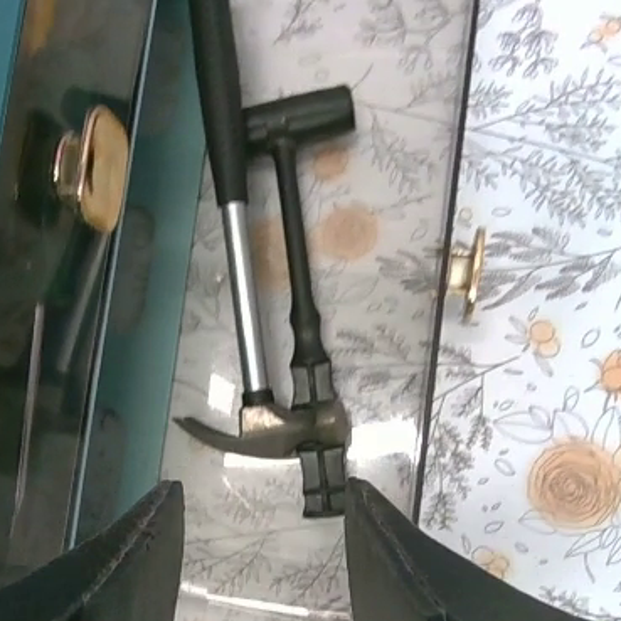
### If a sideways scanning beam hits the brass knob @ [91, 159] after the black grip @ [222, 167], is it travelling toward the left or right?
Left.

### If this image were projected onto a thin translucent screen, which side of the brass knob @ [91, 159] would the black grip @ [222, 167] seem to be on, right or left, to someone standing behind the screen?
Left.

